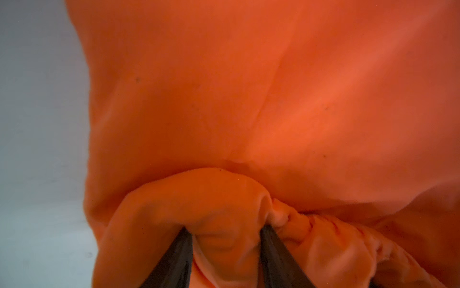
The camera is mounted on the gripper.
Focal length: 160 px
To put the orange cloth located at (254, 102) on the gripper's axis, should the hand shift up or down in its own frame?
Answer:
up
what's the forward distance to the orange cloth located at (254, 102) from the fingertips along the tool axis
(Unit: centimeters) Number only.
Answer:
1.3
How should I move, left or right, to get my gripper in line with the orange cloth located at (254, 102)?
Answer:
right
